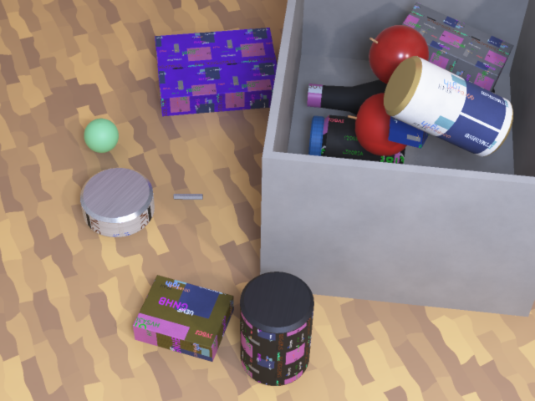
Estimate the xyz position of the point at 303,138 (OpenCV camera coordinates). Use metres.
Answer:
(0.045, -0.079, 1.328)

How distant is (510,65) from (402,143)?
0.34 m

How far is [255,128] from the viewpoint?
4.402 ft

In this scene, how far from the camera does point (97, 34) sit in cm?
145.2

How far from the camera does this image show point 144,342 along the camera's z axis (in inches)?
44.62

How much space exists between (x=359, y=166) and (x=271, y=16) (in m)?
0.53

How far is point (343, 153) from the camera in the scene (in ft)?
4.11

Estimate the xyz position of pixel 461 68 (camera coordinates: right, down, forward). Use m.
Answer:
(0.227, -0.155, 1.228)

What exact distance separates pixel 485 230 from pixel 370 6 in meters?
0.41

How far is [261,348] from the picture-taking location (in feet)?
3.44

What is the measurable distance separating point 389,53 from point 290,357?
0.34 meters

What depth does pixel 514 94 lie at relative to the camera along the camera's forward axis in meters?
1.35

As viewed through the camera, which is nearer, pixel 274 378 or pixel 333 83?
pixel 274 378

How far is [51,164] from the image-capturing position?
4.252ft

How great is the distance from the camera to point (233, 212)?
1252 mm

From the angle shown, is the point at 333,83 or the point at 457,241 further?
the point at 333,83

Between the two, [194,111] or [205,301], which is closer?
[205,301]

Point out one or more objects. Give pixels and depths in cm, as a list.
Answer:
- box (216, 71): 135.9 cm
